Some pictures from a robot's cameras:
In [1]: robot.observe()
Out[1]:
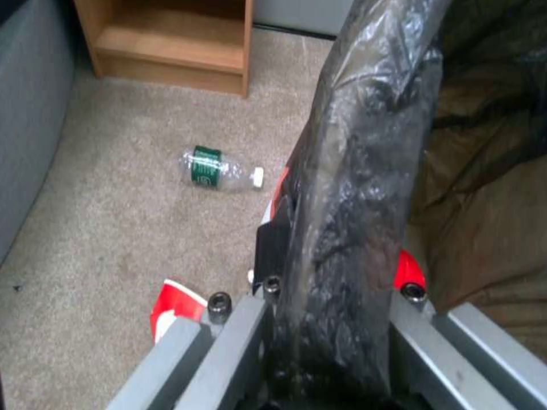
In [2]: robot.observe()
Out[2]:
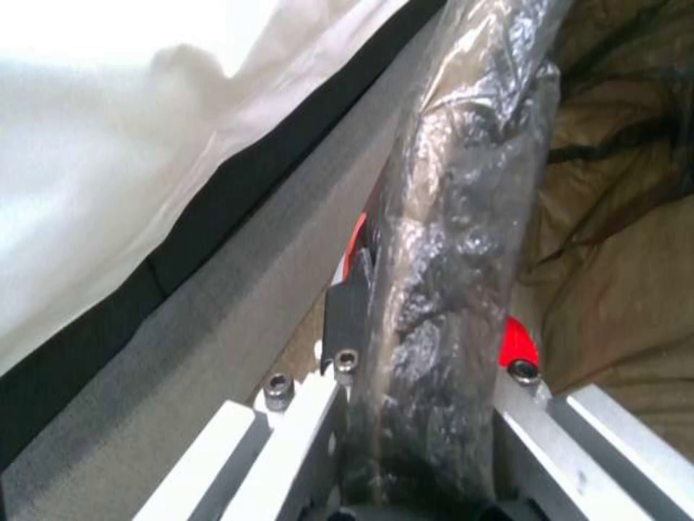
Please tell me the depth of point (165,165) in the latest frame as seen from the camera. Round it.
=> 7 inches
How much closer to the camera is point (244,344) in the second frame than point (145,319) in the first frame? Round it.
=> 3 inches
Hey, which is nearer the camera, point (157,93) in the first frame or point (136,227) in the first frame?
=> point (136,227) in the first frame
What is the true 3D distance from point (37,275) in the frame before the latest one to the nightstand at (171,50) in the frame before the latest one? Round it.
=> 19 inches
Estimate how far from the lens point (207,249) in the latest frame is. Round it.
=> 13 inches
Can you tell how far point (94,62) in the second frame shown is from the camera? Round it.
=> 5 inches
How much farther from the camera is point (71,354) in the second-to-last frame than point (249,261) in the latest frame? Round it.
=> 3 inches
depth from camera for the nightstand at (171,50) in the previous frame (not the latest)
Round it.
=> 28 inches
